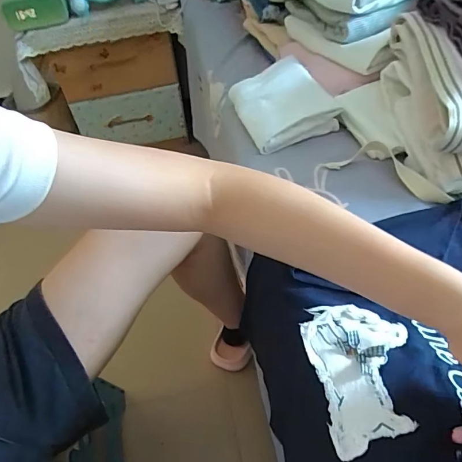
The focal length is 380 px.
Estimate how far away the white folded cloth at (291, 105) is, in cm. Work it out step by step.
Edge pixels: (251, 139), (331, 95)
Real size ≈ 13.4 cm
Size in pixels = √((331 − 251)² + (139 − 95)²) = 91 px
Depth = focal length × real size ÷ size in pixels = 380 × 13.4 ÷ 91 = 56.0 cm
